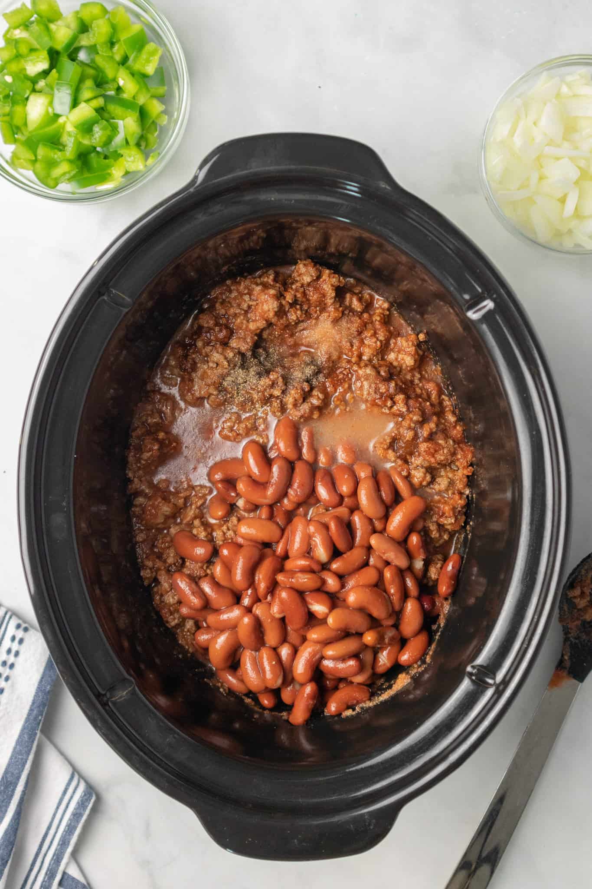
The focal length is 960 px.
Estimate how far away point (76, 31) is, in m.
0.58
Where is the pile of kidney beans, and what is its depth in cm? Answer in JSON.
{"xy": [309, 574], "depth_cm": 55.9}
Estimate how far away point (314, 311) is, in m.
0.59
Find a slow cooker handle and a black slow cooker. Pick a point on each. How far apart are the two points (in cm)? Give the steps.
Slow cooker handle: pixel (294, 831), depth ≈ 49.7 cm
Black slow cooker: pixel (93, 517), depth ≈ 54.4 cm
Offset across the image ≈ 19.5 cm
Depth offset = 54.4 - 49.7 = 4.7 cm
Distance = sqrt(offset across the image^2 + depth offset^2) = sqrt(19.5^2 + 4.7^2) = 20.1 cm
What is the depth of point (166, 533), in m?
0.60
